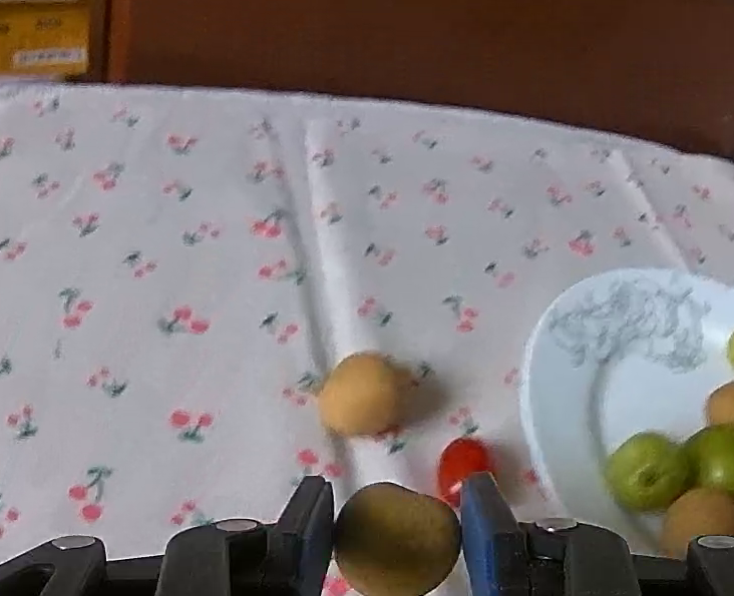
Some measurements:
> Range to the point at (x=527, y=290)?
It's roughly 32.1 centimetres from the lens.
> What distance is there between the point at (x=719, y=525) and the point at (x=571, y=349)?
Somewhere around 9.3 centimetres.
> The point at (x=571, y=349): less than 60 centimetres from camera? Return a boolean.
True
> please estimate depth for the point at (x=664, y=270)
Roughly 33.3 centimetres.
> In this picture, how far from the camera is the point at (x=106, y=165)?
Depth: 31.7 centimetres.
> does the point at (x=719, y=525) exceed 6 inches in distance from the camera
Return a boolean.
True
